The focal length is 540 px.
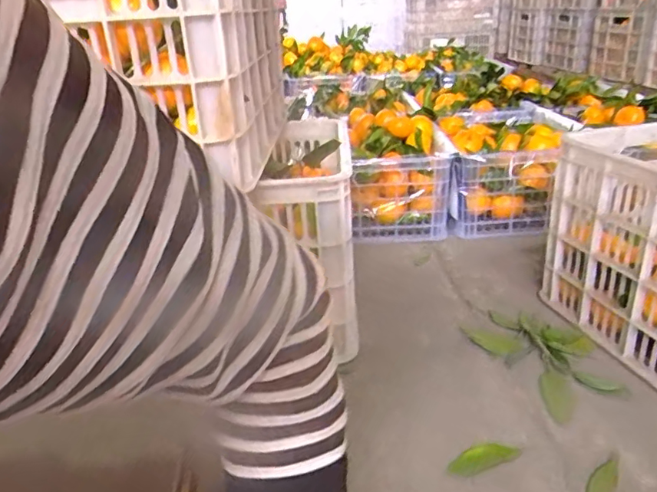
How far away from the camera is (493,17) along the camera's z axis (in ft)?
7.782

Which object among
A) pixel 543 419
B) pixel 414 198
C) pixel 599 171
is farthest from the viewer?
pixel 414 198

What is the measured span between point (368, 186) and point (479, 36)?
6.459 feet

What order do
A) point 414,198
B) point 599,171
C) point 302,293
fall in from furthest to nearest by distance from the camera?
point 414,198 > point 599,171 > point 302,293

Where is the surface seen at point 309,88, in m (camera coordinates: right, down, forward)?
(-0.070, -0.589, 2.000)

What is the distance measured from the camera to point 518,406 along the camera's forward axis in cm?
63.5

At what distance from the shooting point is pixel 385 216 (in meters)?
1.028

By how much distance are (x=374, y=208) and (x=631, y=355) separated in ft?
1.668

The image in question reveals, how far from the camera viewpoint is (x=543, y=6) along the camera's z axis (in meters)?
2.031

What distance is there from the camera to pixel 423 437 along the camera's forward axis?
59.8 centimetres

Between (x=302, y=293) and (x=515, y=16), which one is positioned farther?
(x=515, y=16)

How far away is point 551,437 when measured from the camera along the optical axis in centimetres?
59.0

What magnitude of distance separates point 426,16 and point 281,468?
2.707 meters

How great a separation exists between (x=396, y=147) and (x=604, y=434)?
26.07 inches

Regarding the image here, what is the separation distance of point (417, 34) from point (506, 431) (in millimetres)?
2507

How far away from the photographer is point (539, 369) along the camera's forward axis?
27.05 inches

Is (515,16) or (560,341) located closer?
(560,341)

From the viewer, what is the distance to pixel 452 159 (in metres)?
0.986

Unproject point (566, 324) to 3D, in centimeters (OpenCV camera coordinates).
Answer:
(33.4, 11.0, 74.9)

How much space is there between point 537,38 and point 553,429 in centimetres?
204.7

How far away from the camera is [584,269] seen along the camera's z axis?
2.418ft

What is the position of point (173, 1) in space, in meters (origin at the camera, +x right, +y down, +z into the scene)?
(-0.139, -0.218, 0.477)

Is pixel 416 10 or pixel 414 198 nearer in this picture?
pixel 414 198
